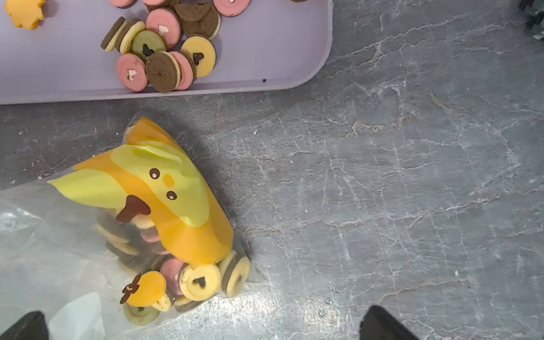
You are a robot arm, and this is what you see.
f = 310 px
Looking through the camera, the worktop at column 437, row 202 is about 26 centimeters away.
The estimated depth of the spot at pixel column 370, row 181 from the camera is 26 centimeters.
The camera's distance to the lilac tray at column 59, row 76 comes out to 26 centimeters.
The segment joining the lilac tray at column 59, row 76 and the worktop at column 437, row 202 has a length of 34 centimeters.
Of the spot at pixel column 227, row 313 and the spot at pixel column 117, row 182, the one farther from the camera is the spot at pixel column 227, row 313.
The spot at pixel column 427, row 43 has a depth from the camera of 26 centimeters.
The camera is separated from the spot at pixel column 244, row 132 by 26 centimeters.
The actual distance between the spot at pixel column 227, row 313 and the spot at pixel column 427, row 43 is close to 25 centimeters.
